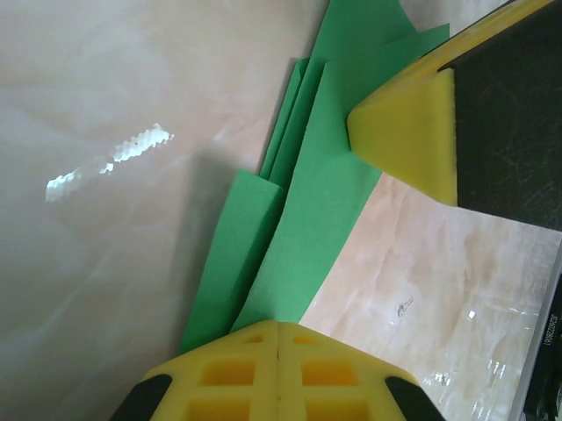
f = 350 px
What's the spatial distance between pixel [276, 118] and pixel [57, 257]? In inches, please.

Just about 2.4 in.

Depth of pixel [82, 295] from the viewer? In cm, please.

6.5 cm.

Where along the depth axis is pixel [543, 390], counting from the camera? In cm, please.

I'd say 33.9 cm.

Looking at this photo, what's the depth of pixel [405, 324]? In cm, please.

About 15.4 cm.

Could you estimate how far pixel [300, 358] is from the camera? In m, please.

It's about 0.071 m away.

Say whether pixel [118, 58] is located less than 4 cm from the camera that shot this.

no

